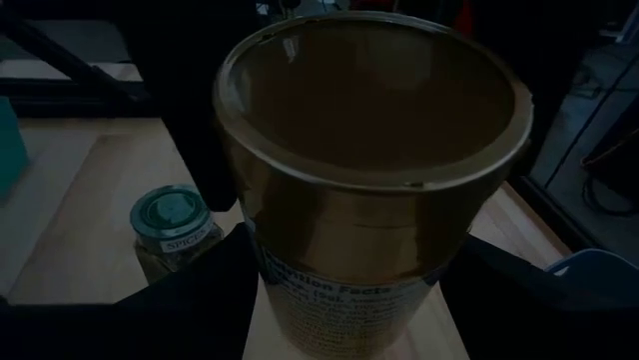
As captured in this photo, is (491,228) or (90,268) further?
(491,228)

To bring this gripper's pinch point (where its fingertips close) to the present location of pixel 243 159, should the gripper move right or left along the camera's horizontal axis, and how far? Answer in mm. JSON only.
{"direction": "left", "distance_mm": 24}

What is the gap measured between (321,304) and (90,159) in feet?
1.336

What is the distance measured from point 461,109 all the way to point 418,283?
0.040m

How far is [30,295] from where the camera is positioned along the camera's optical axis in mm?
249

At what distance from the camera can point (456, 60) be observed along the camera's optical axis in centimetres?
7.3

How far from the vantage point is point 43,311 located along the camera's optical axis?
0.035m

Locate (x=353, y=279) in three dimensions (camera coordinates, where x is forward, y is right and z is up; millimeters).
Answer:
(64, 6, -19)

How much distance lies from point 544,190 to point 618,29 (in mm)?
3589

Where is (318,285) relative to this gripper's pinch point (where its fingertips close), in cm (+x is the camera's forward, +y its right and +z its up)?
(-4.1, -1.1, -0.3)

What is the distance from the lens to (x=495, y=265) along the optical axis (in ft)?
0.247

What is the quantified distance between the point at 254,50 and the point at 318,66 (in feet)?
0.060

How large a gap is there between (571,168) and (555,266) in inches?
88.85

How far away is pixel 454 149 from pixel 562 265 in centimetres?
26.2

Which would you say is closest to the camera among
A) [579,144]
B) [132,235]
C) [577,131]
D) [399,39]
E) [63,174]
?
[399,39]

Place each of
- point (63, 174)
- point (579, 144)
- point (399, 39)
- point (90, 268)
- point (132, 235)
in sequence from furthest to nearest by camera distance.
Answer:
point (579, 144), point (63, 174), point (132, 235), point (90, 268), point (399, 39)

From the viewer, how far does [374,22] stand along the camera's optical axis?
8.0cm

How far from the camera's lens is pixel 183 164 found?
1.269 feet

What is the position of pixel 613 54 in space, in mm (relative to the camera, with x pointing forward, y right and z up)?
(3145, 2836, 1244)

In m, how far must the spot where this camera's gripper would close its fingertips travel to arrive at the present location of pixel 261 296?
0.188

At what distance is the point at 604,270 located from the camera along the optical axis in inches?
10.84

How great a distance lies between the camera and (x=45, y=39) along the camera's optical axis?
1.243 feet

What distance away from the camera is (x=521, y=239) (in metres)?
0.358

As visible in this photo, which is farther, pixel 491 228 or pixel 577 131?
pixel 577 131

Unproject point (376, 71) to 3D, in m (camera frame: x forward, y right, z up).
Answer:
(0.084, 0.014, 0.028)

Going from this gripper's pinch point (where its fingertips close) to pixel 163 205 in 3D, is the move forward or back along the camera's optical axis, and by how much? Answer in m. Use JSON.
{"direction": "forward", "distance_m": 0.085}
